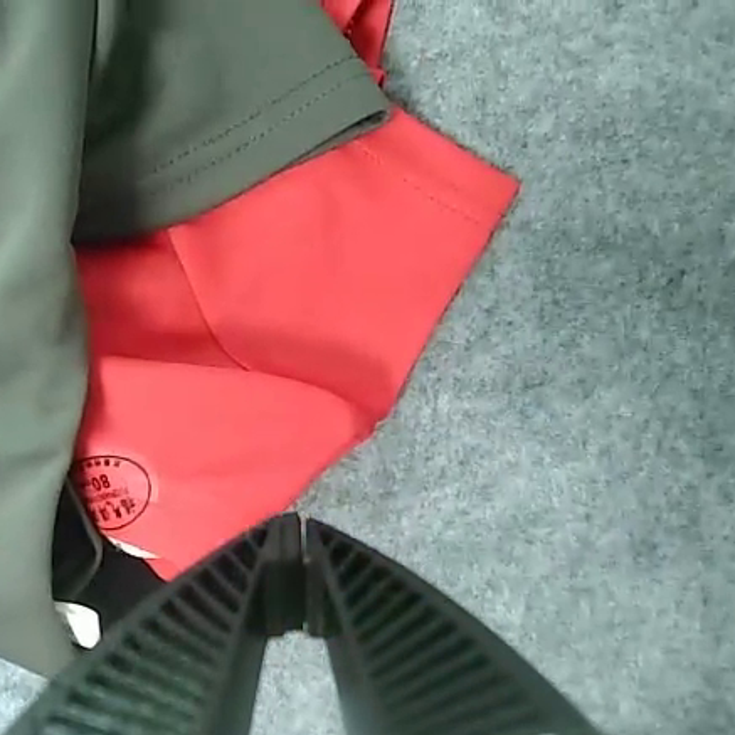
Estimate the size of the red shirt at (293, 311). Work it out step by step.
Actual size: about 15.2 cm
Edges: (75, 444), (512, 178)
Size in pixels = sqrt((512 - 75)^2 + (444 - 178)^2) = 512 px
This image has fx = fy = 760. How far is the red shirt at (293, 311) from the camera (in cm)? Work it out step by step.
Depth = focal length * actual size / size in pixels = 760 * 15.2 / 512 = 22.6 cm
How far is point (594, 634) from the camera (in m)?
0.25
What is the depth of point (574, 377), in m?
0.24
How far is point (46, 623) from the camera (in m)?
0.20
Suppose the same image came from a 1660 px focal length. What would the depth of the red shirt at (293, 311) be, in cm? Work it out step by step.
Depth = focal length * actual size / size in pixels = 1660 * 15.2 / 512 = 49.3 cm
